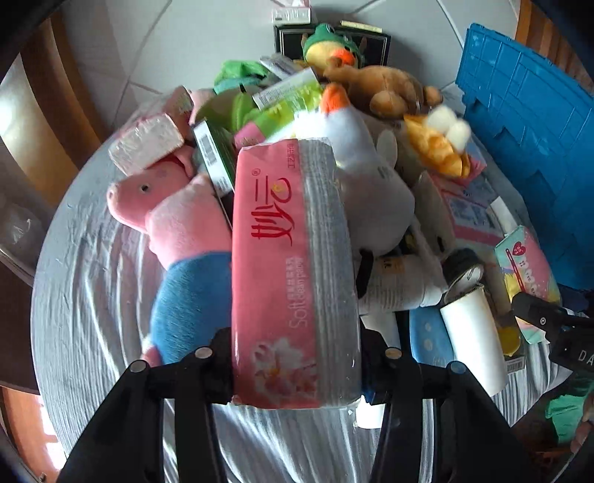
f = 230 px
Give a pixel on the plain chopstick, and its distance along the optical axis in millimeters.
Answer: not in the image
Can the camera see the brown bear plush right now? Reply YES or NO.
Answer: YES
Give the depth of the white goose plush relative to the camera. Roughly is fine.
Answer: 133 mm
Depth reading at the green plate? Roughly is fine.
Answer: no green plate in view
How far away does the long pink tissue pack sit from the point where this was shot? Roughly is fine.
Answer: 81 mm
